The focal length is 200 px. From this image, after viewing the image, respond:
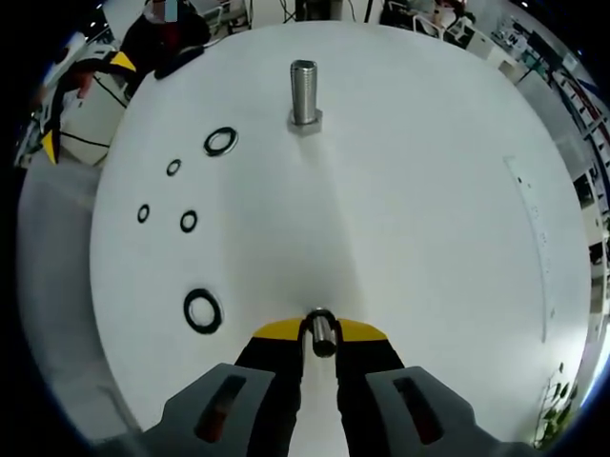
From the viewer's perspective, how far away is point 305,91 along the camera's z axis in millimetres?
122

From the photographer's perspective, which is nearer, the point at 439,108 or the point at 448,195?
the point at 448,195

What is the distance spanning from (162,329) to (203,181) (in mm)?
134

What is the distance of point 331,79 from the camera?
0.190m

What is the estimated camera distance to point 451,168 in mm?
161

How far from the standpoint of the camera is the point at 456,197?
0.500ft

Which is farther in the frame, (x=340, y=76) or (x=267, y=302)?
(x=340, y=76)

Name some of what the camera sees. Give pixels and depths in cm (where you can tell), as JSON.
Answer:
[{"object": "large bolt", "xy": [303, 93], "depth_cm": 12.4}, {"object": "small bolt", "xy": [321, 333]}]

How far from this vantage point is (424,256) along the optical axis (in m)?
0.139

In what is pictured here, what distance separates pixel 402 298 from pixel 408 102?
0.706 feet

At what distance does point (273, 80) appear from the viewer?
0.189 meters

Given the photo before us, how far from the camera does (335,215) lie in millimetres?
146

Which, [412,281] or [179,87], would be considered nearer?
[412,281]

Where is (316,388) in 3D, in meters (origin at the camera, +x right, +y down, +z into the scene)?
(0.003, 0.112, 0.114)

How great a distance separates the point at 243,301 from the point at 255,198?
7.7 cm

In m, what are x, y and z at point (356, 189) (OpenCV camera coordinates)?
(0.035, -0.034, 0.152)

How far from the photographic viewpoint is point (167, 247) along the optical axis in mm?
139

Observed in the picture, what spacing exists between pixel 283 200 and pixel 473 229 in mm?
172
